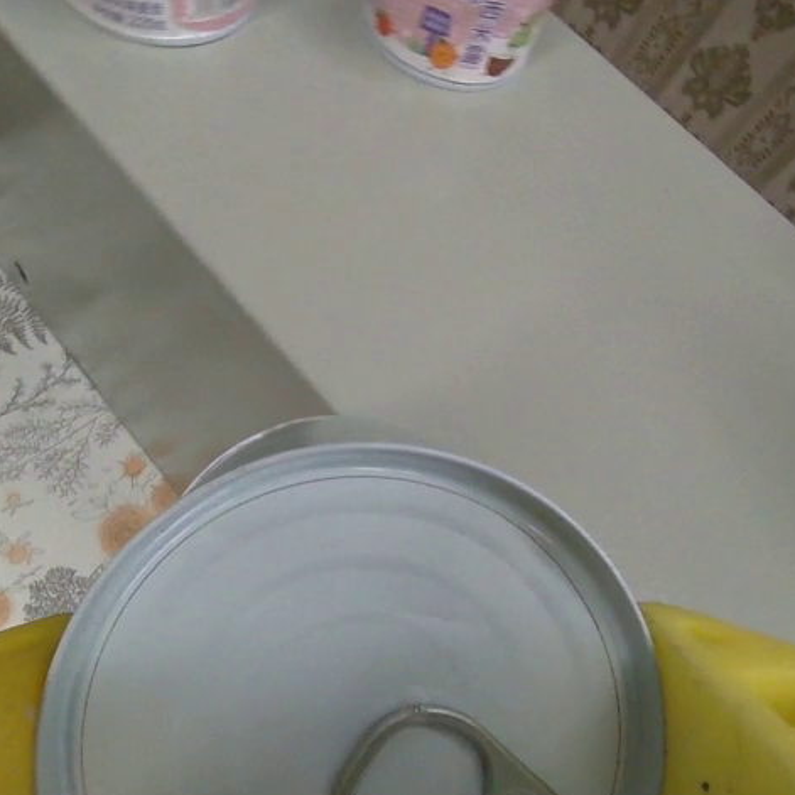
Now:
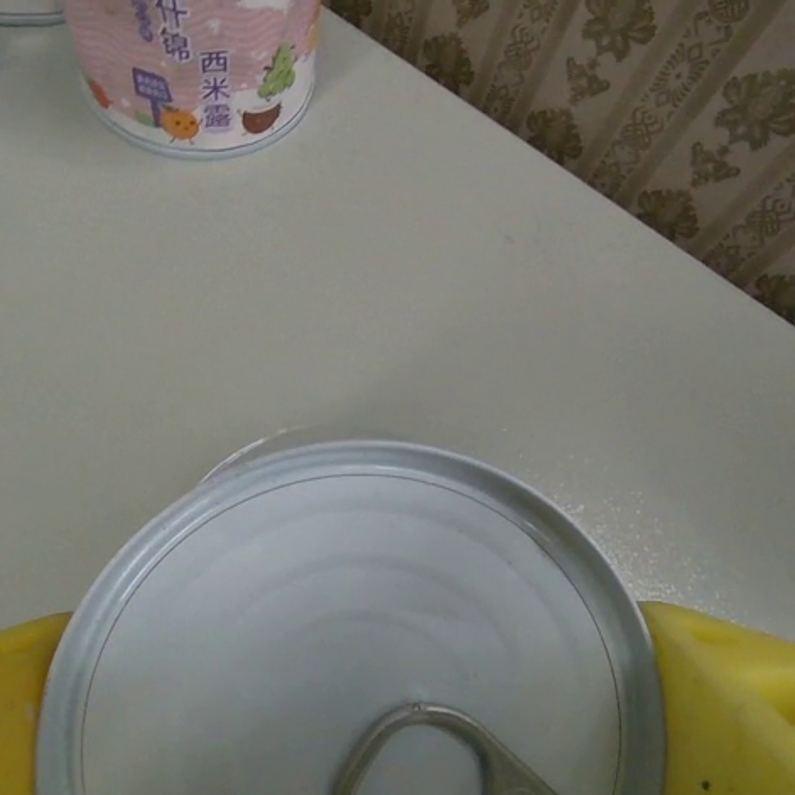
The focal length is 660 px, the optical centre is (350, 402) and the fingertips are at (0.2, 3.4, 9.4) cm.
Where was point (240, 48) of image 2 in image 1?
[514, 3]
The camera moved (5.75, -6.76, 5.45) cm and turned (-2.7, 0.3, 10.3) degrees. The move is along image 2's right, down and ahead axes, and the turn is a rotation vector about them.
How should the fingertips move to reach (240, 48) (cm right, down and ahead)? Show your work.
In image 1: (514, 3)
Lens distortion: small
With the camera's turn undone = (514, 3) rotated by (2.7, -0.3, -10.3) degrees = (436, -64)
Shift in x = 436 − 240 = 196 px
Pixels from centre = 436 − 350 = 86 px
Depth = (focal length × move right − pixels from centre × move ahead) / shift = (660 × 5.75 − 86 × 5.45) / 196 = (3795 − 468.7) / 196 = 3326.3 / 196 = 17.0 cm
Right of the camera = (x − centre x) × depth / focal length = (240 − 350) × 17.0 / 660 = -2.8 cm
Down from the camera = (y − centre y) × depth / focal length = (48 − 402) × 17.0 / 660 = -9.1 cm
From the fingertips = (right, down, depth) − fingertips = (-2.8, -9.1, 17.0) − (0.2, 3.4, 9.4) = (-3.0, -12.5, 7.6) cm
Between the fingers? no
